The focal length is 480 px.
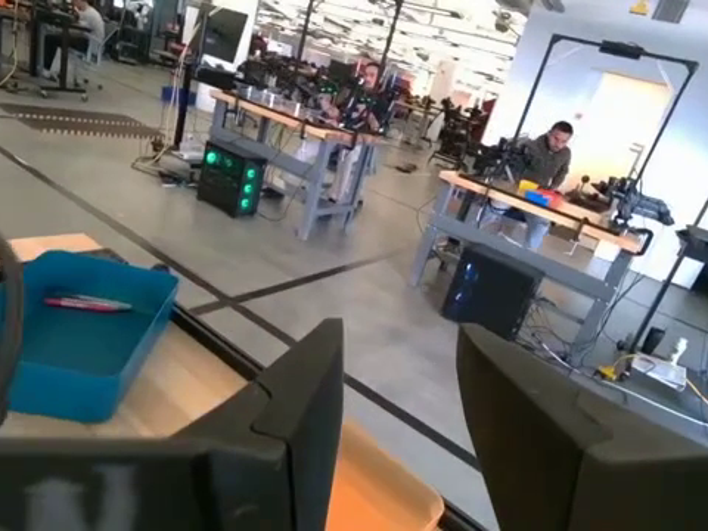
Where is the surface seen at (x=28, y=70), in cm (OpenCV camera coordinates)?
(-353.4, -212.4, 507.9)

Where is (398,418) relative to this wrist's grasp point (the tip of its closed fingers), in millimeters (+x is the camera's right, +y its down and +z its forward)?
(182, 634, 1930)

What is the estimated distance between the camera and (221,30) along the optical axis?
12.022 ft

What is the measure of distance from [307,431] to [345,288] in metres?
3.00

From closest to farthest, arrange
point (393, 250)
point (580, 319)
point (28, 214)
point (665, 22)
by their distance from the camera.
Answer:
point (28, 214) → point (580, 319) → point (393, 250) → point (665, 22)

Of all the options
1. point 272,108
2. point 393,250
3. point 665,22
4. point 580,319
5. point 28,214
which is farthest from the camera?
point 665,22

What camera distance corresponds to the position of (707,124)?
14.876ft

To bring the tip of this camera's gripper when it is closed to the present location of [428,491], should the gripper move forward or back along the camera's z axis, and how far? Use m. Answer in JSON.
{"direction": "forward", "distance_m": 0.393}

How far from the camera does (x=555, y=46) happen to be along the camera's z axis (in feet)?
11.22

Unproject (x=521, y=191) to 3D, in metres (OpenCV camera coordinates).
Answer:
(1.082, -0.483, 3.073)

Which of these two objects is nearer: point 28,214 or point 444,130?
point 28,214

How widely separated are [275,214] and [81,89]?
3.27 meters

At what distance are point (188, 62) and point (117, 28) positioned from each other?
7.047 feet

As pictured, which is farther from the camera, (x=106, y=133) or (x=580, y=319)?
(x=106, y=133)

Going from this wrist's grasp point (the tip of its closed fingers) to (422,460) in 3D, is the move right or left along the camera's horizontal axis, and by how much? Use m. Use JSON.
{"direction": "right", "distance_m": 0.256}

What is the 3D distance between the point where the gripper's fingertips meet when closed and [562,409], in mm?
48

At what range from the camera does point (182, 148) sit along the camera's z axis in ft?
14.39

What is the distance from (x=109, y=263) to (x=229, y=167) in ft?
9.92

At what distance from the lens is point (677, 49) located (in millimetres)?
4561

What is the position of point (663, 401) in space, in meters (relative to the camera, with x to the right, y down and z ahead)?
(1.852, 0.817, 2.840)

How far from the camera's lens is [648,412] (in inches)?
106.01

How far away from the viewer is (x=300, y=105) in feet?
11.99

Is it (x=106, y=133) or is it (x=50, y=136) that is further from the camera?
(x=106, y=133)

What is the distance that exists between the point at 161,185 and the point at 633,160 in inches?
140.76

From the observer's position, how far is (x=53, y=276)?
66.5 centimetres

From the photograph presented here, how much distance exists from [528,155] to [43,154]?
3.68 m

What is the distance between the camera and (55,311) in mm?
654
